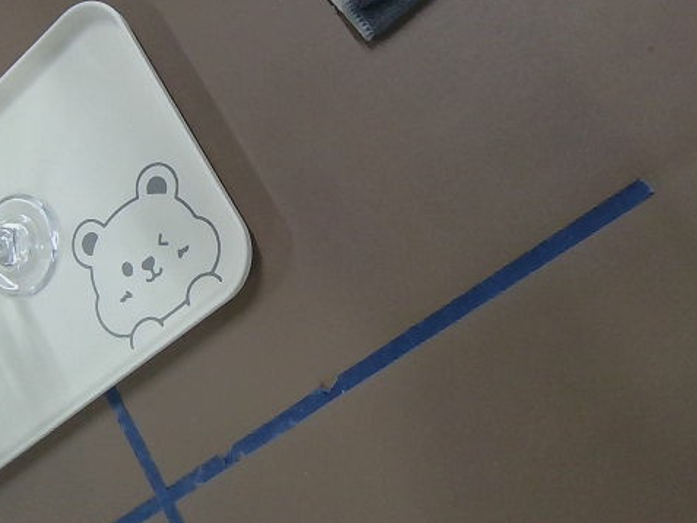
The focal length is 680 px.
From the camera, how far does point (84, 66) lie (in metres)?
0.434

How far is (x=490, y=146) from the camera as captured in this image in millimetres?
345

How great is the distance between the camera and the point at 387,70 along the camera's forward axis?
36.4cm

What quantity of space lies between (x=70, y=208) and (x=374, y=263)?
0.701 ft

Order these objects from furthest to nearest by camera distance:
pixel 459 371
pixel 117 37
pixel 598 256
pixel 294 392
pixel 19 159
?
pixel 19 159 > pixel 117 37 > pixel 294 392 > pixel 459 371 > pixel 598 256

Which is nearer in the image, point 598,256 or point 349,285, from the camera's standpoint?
point 598,256

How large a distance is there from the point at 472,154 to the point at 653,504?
7.26 inches

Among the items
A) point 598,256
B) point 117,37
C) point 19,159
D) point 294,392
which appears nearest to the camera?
point 598,256

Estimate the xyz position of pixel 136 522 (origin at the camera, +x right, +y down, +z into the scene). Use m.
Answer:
(-0.131, 0.161, 0.421)

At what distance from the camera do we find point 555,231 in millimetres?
334

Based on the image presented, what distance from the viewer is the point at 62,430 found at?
1.451 ft

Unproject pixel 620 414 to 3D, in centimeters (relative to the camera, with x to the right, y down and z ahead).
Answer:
(12.7, 7.1, 32.5)

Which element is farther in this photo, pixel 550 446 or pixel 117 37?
pixel 117 37

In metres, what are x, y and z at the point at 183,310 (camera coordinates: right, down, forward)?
(-0.100, 0.030, 0.407)

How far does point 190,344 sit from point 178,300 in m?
0.027

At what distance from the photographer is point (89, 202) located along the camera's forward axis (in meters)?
0.434

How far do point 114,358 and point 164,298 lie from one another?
0.176 ft

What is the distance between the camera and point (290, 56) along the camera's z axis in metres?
0.385

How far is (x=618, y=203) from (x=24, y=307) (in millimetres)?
376

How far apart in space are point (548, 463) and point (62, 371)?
30.4 cm

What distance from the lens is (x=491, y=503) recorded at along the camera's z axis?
34.6 centimetres

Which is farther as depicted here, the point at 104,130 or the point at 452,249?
the point at 104,130

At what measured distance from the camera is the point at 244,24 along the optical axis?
1.298 feet
